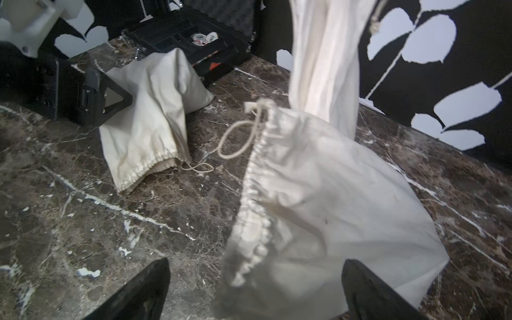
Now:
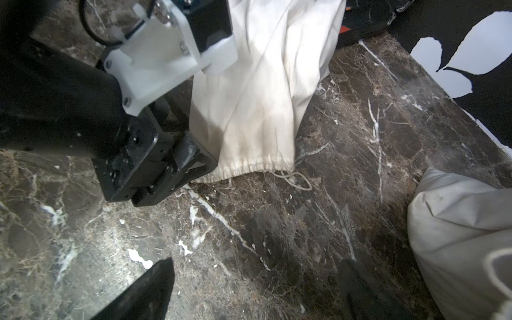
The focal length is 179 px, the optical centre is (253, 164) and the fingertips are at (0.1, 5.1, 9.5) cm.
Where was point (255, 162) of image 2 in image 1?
[151, 161]
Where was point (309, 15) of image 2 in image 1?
[159, 65]
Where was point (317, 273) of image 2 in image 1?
[231, 227]
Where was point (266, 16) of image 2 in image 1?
[135, 78]
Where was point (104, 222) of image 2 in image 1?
[54, 258]
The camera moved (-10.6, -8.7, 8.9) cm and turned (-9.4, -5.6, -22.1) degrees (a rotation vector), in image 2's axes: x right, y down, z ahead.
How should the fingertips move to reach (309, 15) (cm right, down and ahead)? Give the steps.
In image 1: (159, 65)
Lens distortion: small
Corrected for the turn = (159, 65) rotated by (9.4, 5.6, 22.1) degrees = (223, -1)
Shift in x = 223 - 309 = -86 px
Pixels from centre = 223 - 253 = -30 px
Depth = (focal length * move right - pixels from centre * move ahead) / shift = (179 * (-10.6) - (-30) * 8.9) / (-86) = (-1897.4 - (-267)) / (-86) = -1630.4 / (-86) = 19.0 cm
Right of the camera ~ 6.0 cm
Down from the camera ~ -14.8 cm
From the fingertips = (right, down, depth) - fingertips = (6.0, -14.8, 19.0) - (0.1, 5.1, 9.5) = (5.9, -19.9, 9.5) cm
Is that point where the fingertips would close? no
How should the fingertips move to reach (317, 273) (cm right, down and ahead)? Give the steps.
In image 1: (231, 227)
Lens distortion: small
Corrected for the turn = (231, 227) rotated by (9.4, 5.6, 22.1) degrees = (233, 187)
Shift in y = 187 - 273 = -86 px
Pixels from centre = 187 - 164 = 23 px
Depth = (focal length * move down - pixels from centre * move ahead) / shift = (179 * (-8.7) - 23 * 8.9) / (-86) = (-1557.3 - 204.7) / (-86) = -1762 / (-86) = 20.5 cm
Right of the camera ~ 7.3 cm
Down from the camera ~ 11.6 cm
From the fingertips = (right, down, depth) - fingertips = (7.3, 11.6, 20.5) - (0.1, 5.1, 9.5) = (7.2, 6.5, 11.0) cm
Is that point where the fingertips would close? no
